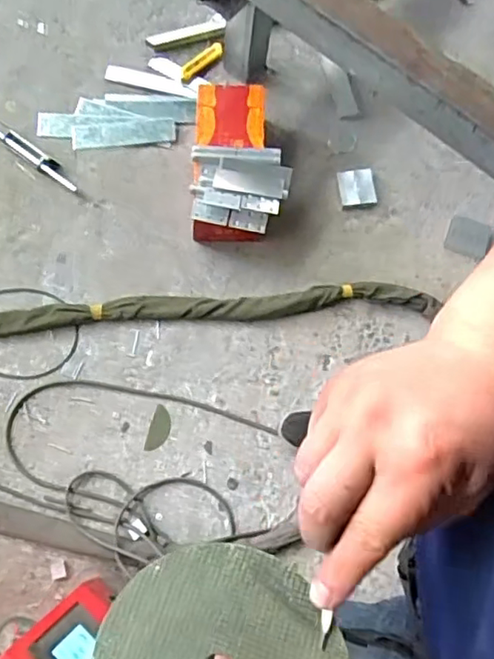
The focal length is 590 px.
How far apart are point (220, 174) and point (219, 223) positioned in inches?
4.25

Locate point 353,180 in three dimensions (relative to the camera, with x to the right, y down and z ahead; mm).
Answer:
(255, -363, 1521)

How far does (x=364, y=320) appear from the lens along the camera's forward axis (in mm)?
1392

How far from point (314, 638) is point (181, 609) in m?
0.062

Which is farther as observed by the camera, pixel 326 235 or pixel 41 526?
pixel 326 235

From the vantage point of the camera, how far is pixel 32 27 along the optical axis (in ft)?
5.153

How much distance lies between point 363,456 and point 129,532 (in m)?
1.064

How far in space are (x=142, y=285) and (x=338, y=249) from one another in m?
0.475

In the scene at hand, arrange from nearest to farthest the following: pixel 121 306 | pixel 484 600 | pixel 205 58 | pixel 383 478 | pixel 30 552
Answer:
pixel 383 478 < pixel 484 600 < pixel 30 552 < pixel 121 306 < pixel 205 58

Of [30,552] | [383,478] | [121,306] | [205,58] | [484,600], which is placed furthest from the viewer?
[205,58]

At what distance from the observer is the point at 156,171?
1481mm

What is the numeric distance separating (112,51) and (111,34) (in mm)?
49

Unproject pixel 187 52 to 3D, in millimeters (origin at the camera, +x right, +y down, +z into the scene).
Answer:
(-162, -728, 1607)

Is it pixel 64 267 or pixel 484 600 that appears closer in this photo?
pixel 484 600

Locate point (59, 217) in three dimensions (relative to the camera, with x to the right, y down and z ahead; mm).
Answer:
(-454, -269, 1409)

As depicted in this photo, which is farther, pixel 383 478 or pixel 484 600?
pixel 484 600

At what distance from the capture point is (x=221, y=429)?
4.272 ft

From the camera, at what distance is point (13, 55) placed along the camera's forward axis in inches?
60.71

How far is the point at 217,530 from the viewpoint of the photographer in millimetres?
1227

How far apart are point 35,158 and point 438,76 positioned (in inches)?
35.99

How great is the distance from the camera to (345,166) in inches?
60.40

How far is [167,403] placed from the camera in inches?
51.61

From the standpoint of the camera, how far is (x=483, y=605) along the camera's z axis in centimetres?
28.2
